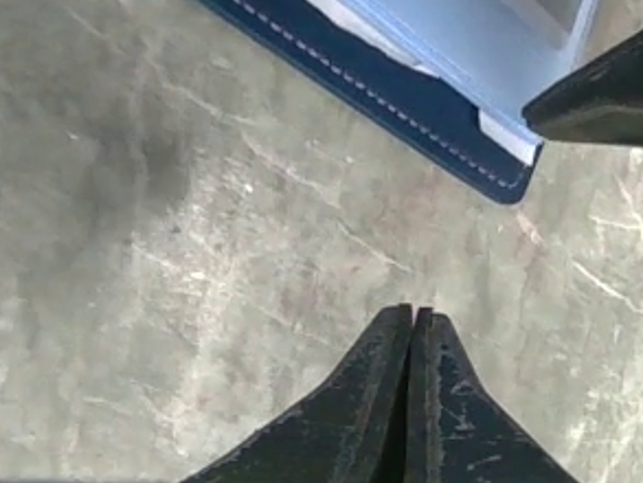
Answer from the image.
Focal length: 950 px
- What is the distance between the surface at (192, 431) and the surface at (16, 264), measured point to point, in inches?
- 2.1 in
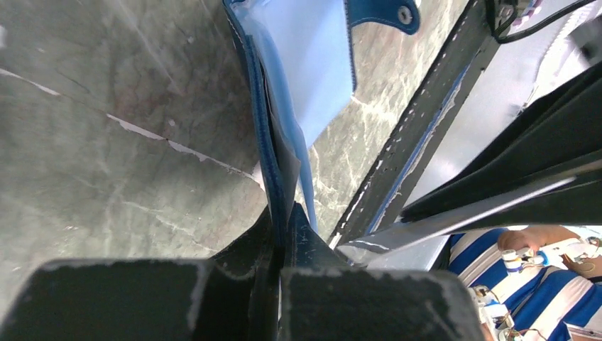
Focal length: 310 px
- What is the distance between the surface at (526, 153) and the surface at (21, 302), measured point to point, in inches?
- 4.2 in
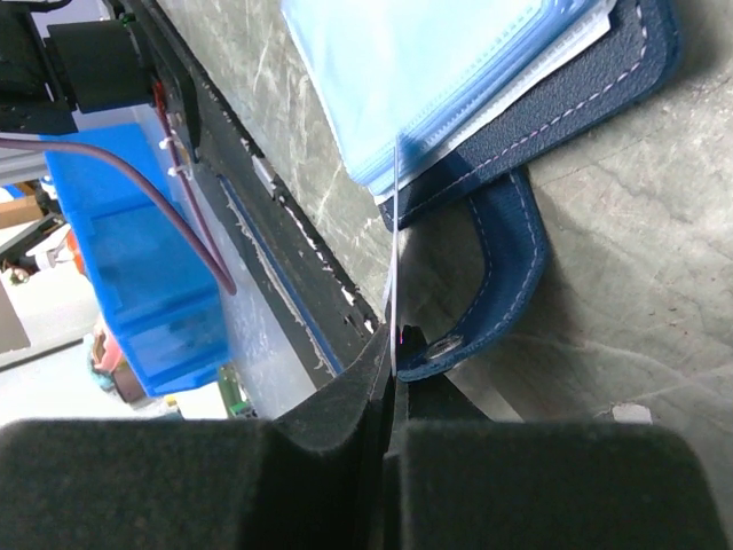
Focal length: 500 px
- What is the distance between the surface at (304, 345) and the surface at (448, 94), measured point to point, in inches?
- 9.0 in
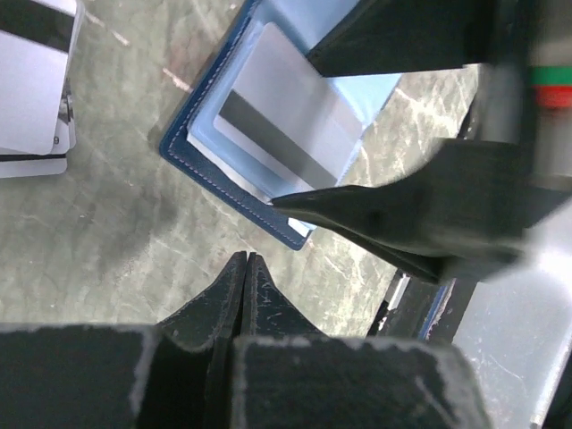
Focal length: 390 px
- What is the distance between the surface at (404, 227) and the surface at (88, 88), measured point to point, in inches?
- 4.9 in
